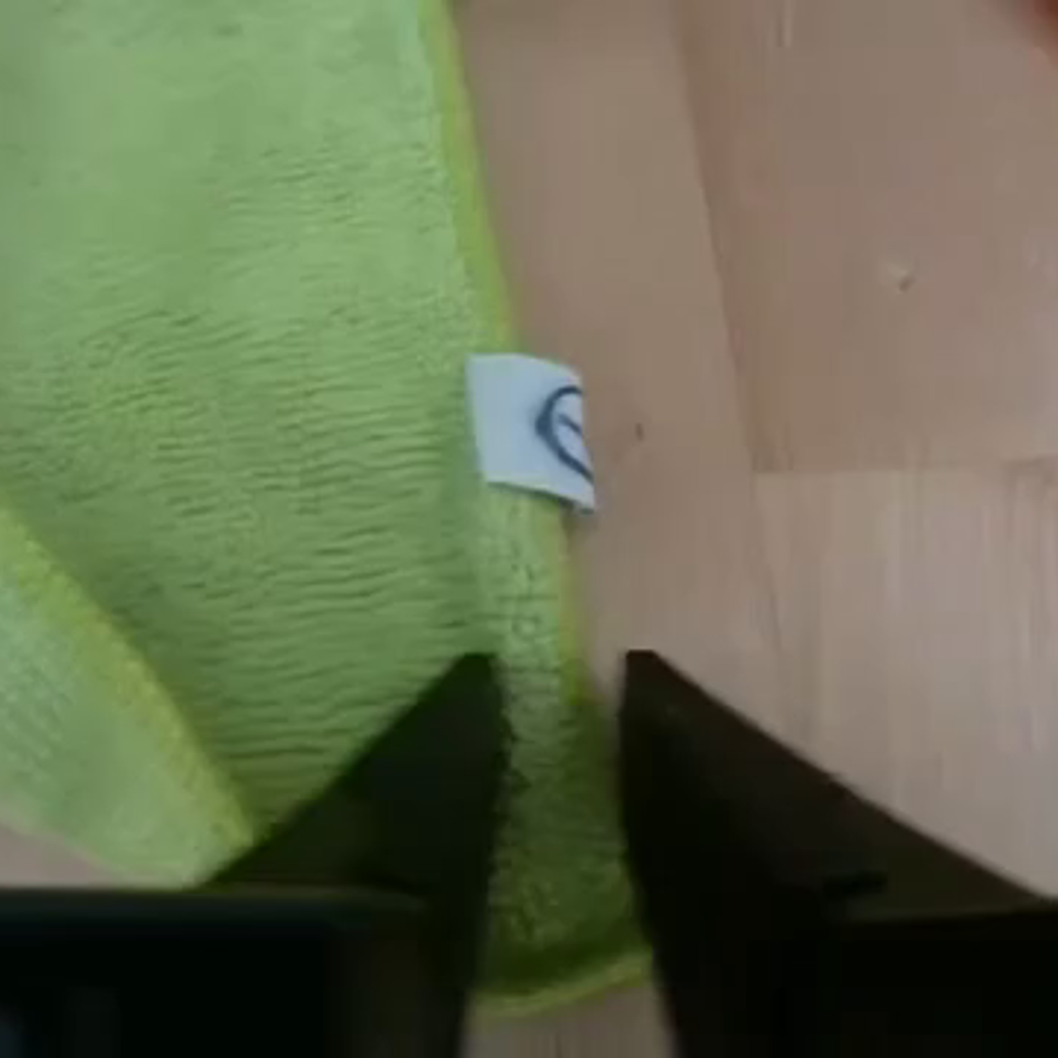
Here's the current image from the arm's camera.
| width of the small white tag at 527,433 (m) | 0.012 |
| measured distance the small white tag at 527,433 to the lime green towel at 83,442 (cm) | 5.6 |
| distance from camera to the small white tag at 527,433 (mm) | 110 |
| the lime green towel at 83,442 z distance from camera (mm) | 120 |
